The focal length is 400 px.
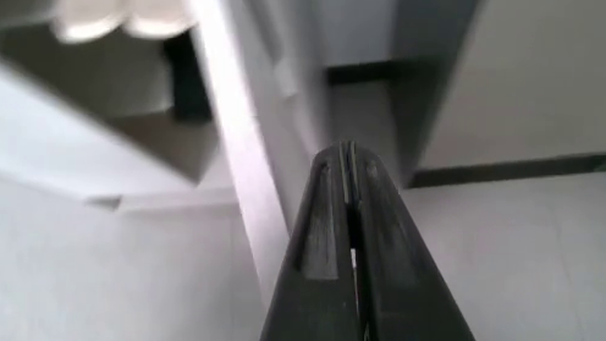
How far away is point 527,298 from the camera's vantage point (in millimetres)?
880

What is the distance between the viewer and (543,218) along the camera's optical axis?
904 mm

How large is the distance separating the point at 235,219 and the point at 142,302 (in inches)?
11.92

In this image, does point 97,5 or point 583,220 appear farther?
point 583,220

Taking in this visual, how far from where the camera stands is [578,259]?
0.881m

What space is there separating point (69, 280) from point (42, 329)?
13.5 centimetres

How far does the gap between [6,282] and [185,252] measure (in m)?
0.475

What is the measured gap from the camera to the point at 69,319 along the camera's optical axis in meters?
1.002

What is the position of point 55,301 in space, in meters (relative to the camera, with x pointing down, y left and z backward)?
(0.331, 0.625, -1.017)

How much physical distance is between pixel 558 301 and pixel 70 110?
39.95 inches

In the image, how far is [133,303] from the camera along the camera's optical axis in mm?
991

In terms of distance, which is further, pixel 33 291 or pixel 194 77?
pixel 33 291

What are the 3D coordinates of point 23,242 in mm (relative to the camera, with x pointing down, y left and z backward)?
(189, 728, -1055)

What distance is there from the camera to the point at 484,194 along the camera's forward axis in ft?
3.095

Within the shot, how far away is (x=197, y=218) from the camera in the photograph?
40.78 inches

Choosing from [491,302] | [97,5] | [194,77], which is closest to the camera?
[97,5]

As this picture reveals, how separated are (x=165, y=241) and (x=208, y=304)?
0.193 metres

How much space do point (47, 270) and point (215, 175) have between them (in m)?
0.579

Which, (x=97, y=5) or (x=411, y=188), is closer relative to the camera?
(x=97, y=5)

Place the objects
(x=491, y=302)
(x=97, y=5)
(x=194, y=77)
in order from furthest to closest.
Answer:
(x=491, y=302)
(x=194, y=77)
(x=97, y=5)

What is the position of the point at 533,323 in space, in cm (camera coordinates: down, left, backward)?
(34.6, -52.0, -86.9)

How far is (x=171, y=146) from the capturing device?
0.861m

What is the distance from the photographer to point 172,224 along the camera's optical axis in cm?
103.1
